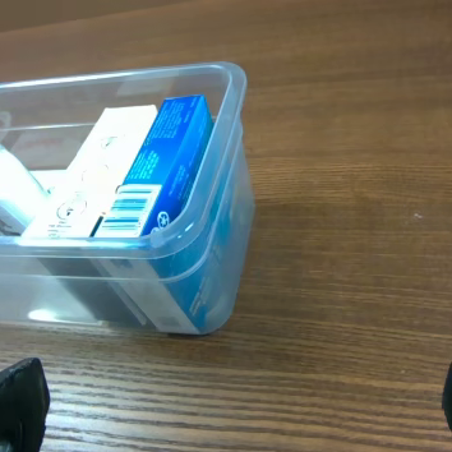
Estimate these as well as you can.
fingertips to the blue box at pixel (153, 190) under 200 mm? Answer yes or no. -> yes
